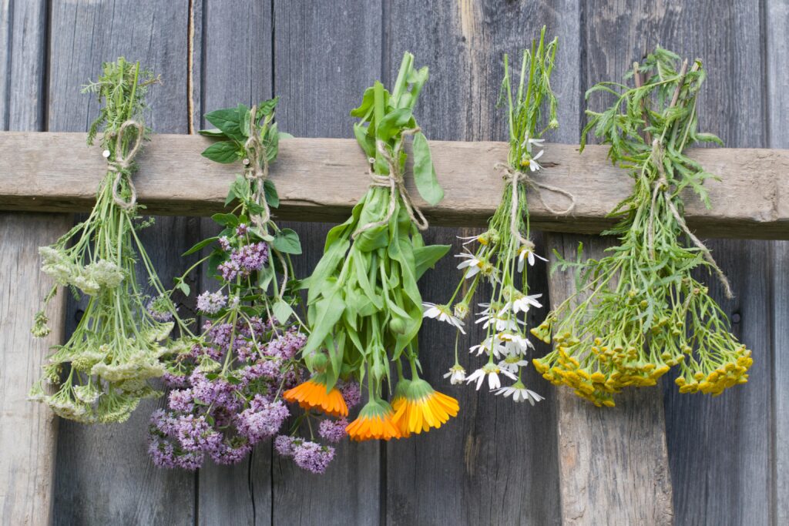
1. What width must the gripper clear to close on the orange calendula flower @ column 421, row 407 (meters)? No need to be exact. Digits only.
0.05
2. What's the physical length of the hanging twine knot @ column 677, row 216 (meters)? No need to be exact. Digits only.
0.14
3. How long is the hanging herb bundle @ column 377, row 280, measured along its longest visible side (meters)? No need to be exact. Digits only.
0.32
